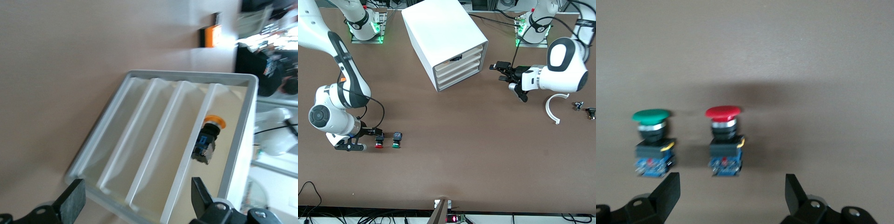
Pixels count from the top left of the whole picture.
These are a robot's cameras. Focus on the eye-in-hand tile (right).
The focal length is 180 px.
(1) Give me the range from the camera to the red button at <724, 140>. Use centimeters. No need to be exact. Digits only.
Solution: 20
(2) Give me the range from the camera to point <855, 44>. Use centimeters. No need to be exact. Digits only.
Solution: 20
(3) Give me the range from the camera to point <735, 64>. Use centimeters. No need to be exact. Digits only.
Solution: 21
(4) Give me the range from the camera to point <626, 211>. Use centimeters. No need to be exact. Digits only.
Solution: 10
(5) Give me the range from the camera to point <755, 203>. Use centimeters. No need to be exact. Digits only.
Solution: 24
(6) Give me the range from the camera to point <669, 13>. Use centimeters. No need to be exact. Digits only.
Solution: 21
